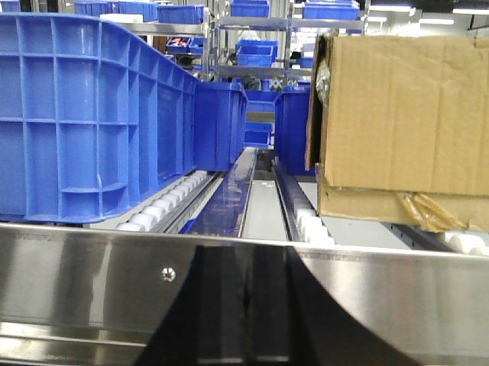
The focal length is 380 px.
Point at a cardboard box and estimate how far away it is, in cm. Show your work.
Location: (398, 141)
Edge pixels: (398, 37), (398, 223)
Size in the image = 223 - 37 = 186 px
Physical size ≈ 19.5 cm
Depth = focal length × physical size / size in the image = 380 × 19.5 / 186 = 39.8 cm
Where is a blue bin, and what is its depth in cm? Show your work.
Location: (219, 122)
Edge pixels: (217, 170), (221, 82)
Size in the image = √((221 - 217)² + (170 - 82)²) = 88 px
Physical size ≈ 17.2 cm
Depth = focal length × physical size / size in the image = 380 × 17.2 / 88 = 74.3 cm
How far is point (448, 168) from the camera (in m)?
0.40
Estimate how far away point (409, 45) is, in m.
0.39
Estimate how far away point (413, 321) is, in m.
0.24
